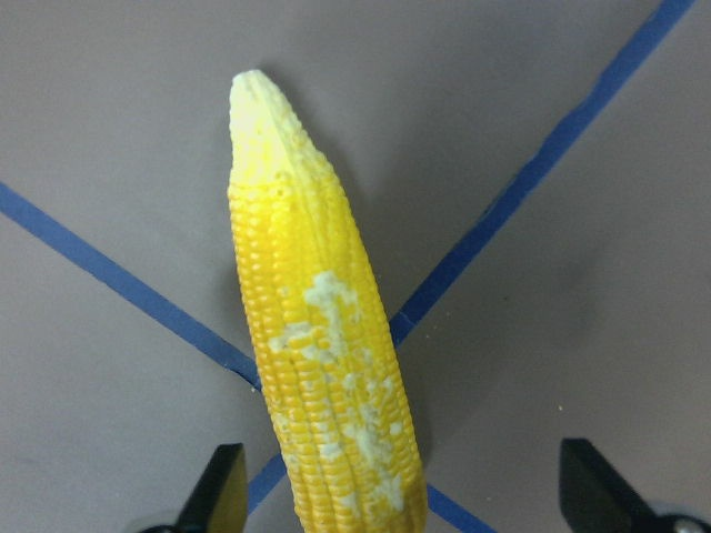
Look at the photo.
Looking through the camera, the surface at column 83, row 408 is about 7.8 in away.
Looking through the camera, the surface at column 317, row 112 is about 6.6 in away.
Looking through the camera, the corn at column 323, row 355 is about 6.1 in away.
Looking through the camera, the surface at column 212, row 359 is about 7.6 in away.
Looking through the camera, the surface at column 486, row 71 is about 6.7 in away.
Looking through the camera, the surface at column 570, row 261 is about 7.4 in away.
